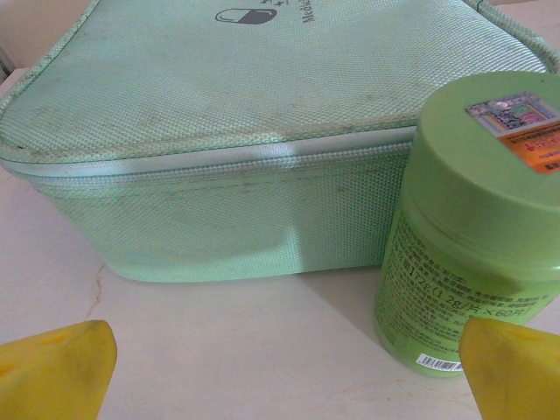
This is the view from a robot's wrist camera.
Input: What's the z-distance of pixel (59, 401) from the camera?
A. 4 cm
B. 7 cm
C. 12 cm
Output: B
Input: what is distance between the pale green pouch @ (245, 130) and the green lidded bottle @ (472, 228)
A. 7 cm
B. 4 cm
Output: A
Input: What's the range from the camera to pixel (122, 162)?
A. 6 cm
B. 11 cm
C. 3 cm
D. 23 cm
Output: B
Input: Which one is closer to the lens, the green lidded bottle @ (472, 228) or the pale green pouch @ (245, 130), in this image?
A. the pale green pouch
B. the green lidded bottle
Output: B
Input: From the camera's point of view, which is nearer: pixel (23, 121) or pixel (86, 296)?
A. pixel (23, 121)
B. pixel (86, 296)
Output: A
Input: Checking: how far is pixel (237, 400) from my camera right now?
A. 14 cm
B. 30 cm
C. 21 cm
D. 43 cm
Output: A
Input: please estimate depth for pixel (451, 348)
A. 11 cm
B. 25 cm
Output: A
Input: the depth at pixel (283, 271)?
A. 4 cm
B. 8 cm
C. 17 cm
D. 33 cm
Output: C
